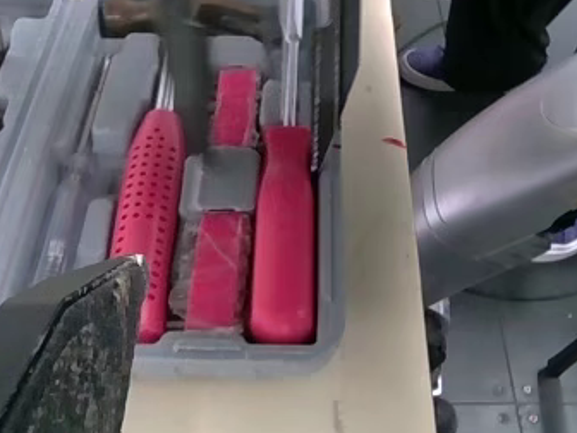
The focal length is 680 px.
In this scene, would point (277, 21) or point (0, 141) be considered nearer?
point (0, 141)

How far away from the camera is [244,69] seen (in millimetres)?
284

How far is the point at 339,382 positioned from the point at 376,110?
124mm

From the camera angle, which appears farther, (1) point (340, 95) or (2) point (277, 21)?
(2) point (277, 21)

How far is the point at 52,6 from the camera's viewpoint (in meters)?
0.305

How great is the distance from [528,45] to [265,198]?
0.907m

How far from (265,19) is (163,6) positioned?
10.1cm

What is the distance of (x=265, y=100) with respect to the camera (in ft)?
0.898

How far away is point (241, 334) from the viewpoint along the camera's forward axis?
0.214 m

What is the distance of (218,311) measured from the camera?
0.217m

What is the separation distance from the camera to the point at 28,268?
226 mm

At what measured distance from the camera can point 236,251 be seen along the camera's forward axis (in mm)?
230

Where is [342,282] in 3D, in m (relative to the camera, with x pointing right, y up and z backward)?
(0.018, -0.022, -0.226)

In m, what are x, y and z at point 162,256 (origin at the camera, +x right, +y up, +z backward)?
(-0.042, -0.014, -0.229)

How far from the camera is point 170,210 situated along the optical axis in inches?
9.48

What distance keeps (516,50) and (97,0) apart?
2.841ft

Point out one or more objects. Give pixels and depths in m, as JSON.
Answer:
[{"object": "red screwdriver", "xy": [148, 198], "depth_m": 0.240}]

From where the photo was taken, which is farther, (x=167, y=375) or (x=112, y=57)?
(x=112, y=57)
